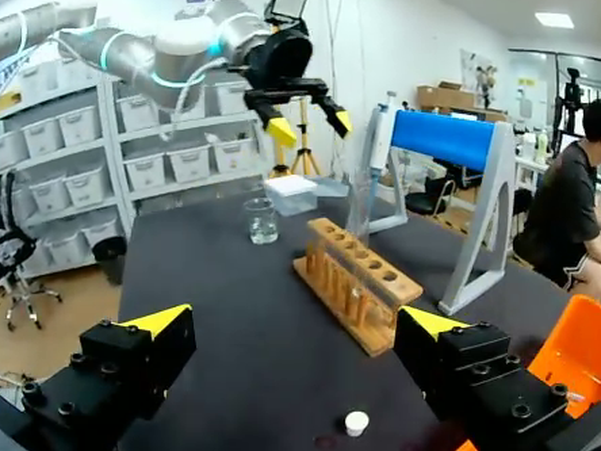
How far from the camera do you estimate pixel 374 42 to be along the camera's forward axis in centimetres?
263.6

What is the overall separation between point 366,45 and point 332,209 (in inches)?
107.87

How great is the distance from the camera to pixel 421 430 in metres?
0.219

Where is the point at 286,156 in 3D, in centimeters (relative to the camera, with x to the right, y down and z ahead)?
(-13.2, -64.2, 260.8)

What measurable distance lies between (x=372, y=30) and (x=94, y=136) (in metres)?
2.925

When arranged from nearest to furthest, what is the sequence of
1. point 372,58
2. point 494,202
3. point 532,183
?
point 494,202, point 532,183, point 372,58

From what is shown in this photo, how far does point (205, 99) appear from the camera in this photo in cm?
179.3

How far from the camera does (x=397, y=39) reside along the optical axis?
274.1 centimetres

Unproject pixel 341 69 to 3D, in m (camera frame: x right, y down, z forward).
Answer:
(0.430, -1.588, 2.601)

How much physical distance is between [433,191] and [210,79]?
190.4 centimetres

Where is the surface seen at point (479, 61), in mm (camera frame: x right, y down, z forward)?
(3004, -2654, 3466)

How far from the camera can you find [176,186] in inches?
73.22

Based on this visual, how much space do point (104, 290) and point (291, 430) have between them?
6.289 feet

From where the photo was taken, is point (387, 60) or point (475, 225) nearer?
point (475, 225)

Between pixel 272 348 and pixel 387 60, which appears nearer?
pixel 272 348

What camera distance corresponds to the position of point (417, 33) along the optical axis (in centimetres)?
281.9

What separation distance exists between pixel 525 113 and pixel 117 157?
5623mm

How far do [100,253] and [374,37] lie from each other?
3.336 m

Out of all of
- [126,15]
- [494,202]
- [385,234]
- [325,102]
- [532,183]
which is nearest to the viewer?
[494,202]

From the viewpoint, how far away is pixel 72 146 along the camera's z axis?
55.61 inches

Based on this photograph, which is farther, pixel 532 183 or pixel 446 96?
pixel 446 96

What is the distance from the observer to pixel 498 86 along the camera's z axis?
3891 millimetres

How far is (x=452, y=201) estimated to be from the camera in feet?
8.142
